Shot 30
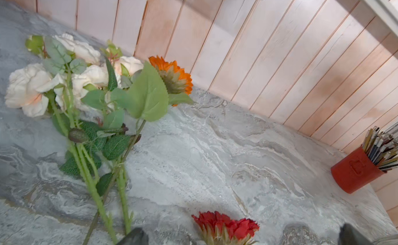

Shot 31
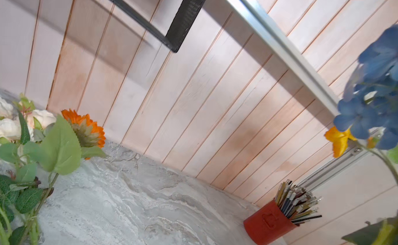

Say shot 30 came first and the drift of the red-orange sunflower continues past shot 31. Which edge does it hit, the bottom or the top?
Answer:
The bottom
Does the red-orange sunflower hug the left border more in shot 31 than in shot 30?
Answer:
Yes
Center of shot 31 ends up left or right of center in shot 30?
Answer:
Right
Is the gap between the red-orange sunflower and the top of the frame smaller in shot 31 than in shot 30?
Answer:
No
